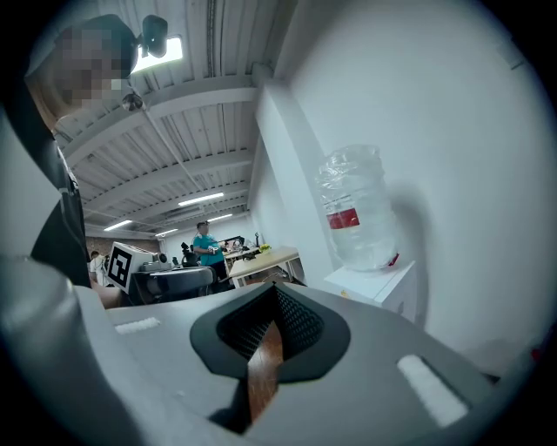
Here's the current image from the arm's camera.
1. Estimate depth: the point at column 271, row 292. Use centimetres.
9.7 centimetres.
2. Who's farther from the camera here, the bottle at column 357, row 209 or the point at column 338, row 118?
The point at column 338, row 118 sits farther back.
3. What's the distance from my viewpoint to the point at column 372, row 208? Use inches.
Roughly 15.0 inches.
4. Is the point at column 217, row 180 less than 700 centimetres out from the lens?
Yes.
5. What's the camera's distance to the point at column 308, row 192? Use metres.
0.911 metres, roughly.
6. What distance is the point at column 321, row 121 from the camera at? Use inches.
The point at column 321, row 121 sits about 34.7 inches away.
